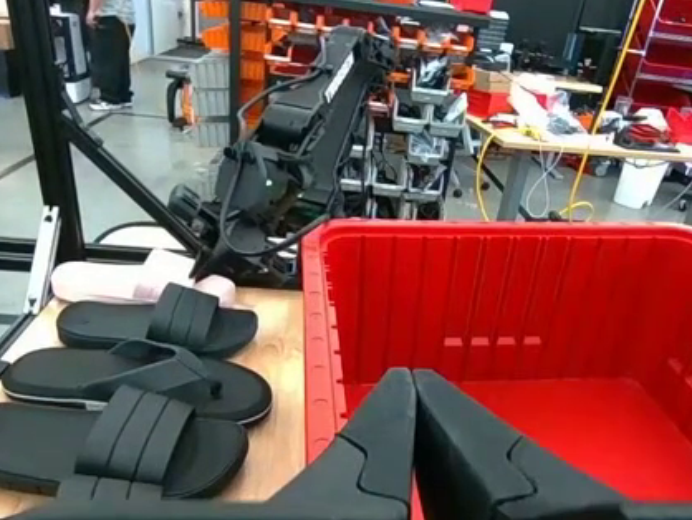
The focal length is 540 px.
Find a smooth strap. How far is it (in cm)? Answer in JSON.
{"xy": [182, 313], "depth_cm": 64.6}
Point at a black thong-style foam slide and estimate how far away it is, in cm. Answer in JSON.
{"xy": [58, 376], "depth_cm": 56.5}
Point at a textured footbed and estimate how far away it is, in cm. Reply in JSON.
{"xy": [17, 441], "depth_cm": 47.3}
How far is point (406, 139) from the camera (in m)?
2.255
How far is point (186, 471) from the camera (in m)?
0.472
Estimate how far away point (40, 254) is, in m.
0.719
